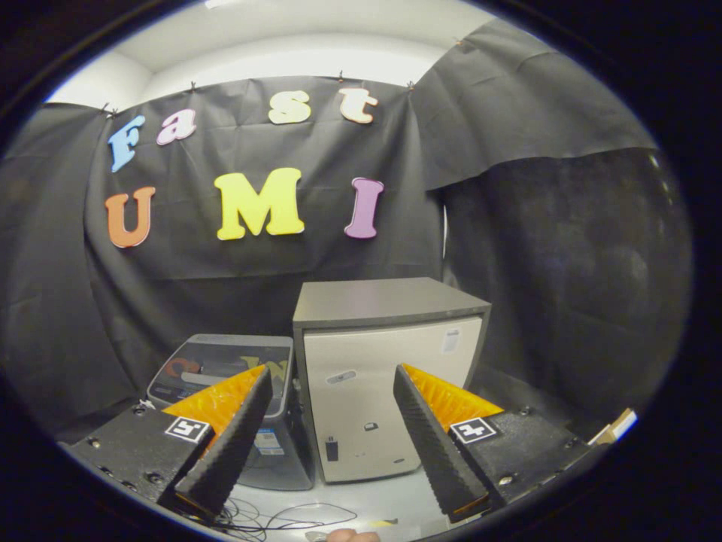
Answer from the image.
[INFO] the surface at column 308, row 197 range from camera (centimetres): 66.1
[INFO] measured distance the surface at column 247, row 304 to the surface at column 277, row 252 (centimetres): 19.4
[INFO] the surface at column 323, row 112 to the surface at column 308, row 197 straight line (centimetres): 36.4
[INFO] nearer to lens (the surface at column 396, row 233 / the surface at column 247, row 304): surface at column 247, row 304
